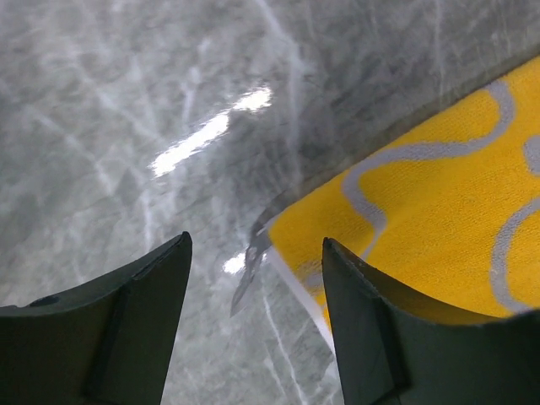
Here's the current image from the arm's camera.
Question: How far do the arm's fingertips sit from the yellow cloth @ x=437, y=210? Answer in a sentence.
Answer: The distance from the fingertips to the yellow cloth is 0.096 m.

